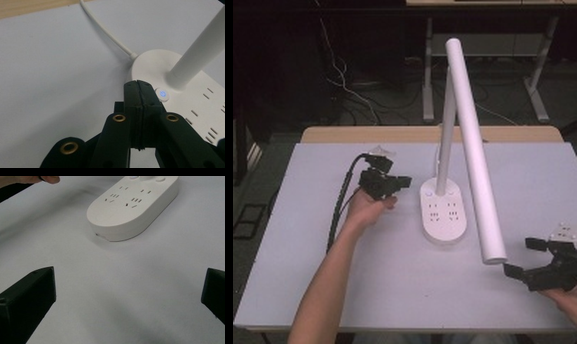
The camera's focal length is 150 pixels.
Along the viewing direction, how far away is the blue-lit power button @ (162, 93)?
(A) 8.6 centimetres
(B) 15.3 centimetres
(C) 4.8 centimetres
B
Need depth of the stem @ (216, 38) from the camera.
(A) 10.8 centimetres
(B) 20.3 centimetres
A
I need the depth offset of the surface at (152, 62) relative to the surface at (190, 70), please.
(A) 2.5 centimetres
(B) 1.1 centimetres
(C) 3.9 centimetres
(D) 1.6 centimetres
C
The surface at (152, 62) and the stem @ (216, 38): distance?
(A) 7.6 centimetres
(B) 2.6 centimetres
(C) 4.4 centimetres
A
At what distance from the camera does the surface at (217, 67) appear?
(A) 40.2 centimetres
(B) 24.6 centimetres
(C) 65.8 centimetres
B
I need to know: is the surface at (133, 18) over 50 centimetres from the camera?
(A) Yes
(B) No
B
what is distance of the surface at (106, 144) to the camera
(A) 3.3 centimetres
(B) 2.0 centimetres
(C) 5.5 centimetres
C
